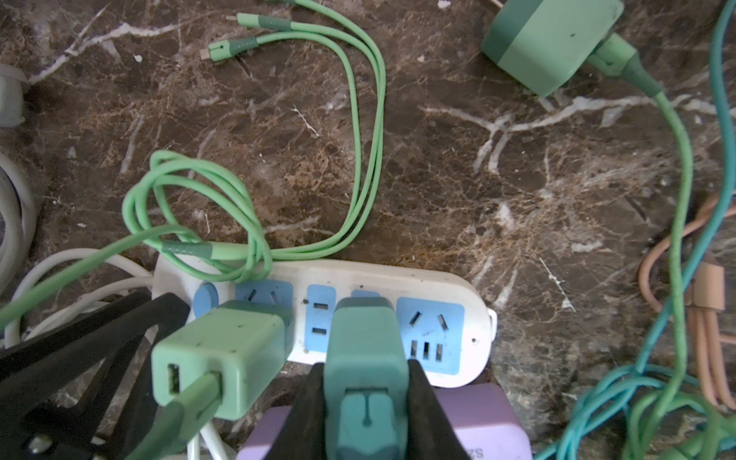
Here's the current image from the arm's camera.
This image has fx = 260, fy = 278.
How far away does the long power strip near [475, 314] sit from the point where this was shot?
Answer: about 5.0 inches
Estimate the camera's range to the charger near [366, 342].
Answer: about 3.3 inches
i need the depth for the spot at pixel [258, 339]
Answer: about 4.3 inches
I need to know which is nearer the camera, the spot at pixel [532, 372] or the spot at pixel [435, 345].
Answer: the spot at pixel [435, 345]
Give an estimate of the distance between the long power strip near [475, 314] and the spot at pixel [532, 372].
Answer: about 2.5 inches
I'd like to know the distance between the spot at pixel [636, 46] and the charger near [366, 342].
Answer: about 7.9 inches
